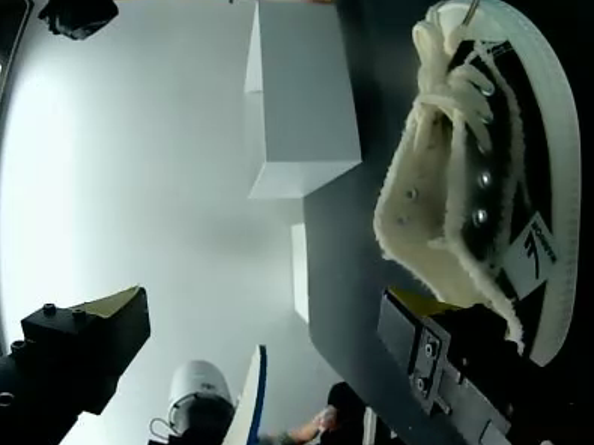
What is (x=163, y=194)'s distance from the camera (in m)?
1.559

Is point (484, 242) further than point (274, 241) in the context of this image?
No

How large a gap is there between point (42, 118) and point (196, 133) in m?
1.041

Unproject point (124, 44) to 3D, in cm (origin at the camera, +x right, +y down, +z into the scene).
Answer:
(-107.0, -109.3, 153.7)

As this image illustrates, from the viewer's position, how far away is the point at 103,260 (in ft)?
4.858

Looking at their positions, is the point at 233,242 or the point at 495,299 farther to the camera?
the point at 233,242

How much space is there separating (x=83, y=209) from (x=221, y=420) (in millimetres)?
1583

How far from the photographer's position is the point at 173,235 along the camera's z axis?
1561mm

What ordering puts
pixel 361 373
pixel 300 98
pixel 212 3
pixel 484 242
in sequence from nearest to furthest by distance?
pixel 484 242 → pixel 300 98 → pixel 361 373 → pixel 212 3

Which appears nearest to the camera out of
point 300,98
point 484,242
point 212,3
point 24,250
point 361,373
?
point 484,242

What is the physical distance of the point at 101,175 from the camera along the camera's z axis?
4.895 ft

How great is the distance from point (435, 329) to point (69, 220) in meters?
1.881

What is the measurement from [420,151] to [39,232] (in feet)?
6.484

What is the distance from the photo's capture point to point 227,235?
5.304 ft

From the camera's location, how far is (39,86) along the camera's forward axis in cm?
140.9

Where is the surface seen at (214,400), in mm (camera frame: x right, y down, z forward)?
(-107, 253, 384)

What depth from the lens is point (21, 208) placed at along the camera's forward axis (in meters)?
1.377

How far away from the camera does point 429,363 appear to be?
0.078 metres

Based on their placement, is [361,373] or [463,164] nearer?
[463,164]

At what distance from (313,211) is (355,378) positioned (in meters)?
0.381

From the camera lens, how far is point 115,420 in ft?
4.614

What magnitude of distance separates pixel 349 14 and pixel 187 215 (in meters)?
1.368

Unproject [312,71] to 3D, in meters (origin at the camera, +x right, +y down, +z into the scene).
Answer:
(0.026, -0.227, 0.442)
